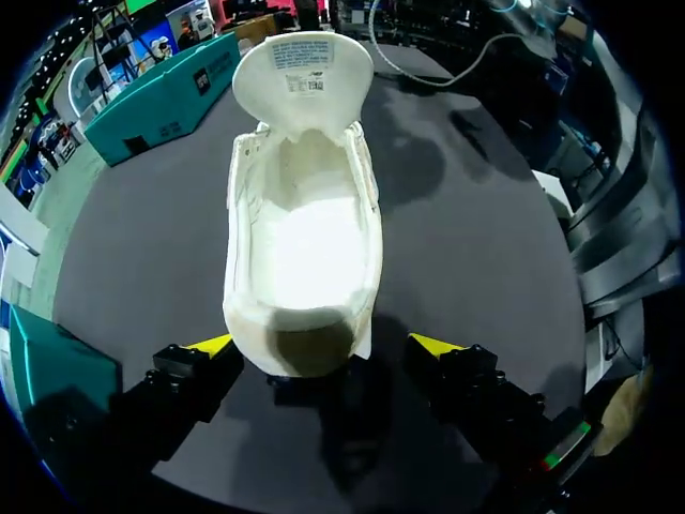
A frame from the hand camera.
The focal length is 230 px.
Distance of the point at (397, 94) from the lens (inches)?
13.3 inches
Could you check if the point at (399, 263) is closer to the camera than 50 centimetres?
yes
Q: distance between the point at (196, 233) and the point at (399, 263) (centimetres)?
21.9 centimetres
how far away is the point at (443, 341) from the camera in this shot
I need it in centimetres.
17.0 centimetres
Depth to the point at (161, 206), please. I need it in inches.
9.6 inches
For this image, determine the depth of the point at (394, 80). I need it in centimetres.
37.3 centimetres
